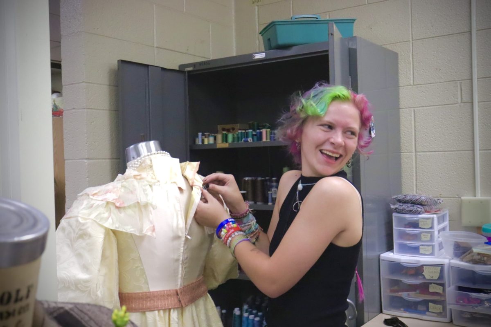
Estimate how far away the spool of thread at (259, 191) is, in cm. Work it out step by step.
Endpoints: (259, 177), (260, 203)
True size ~ 14.8 cm
Size in pixels = sqrt((260 - 259)**2 + (203 - 177)**2) = 26 px
Focal length ~ 460 px
Depth = focal length * true size / size in pixels = 460 * 14.8 / 26 = 261.8 cm
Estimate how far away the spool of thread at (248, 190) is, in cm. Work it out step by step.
Endpoints: (249, 177), (250, 203)
True size ~ 15.0 cm
Size in pixels = sqrt((250 - 249)**2 + (203 - 177)**2) = 26 px
Depth = focal length * true size / size in pixels = 460 * 15.0 / 26 = 265.4 cm
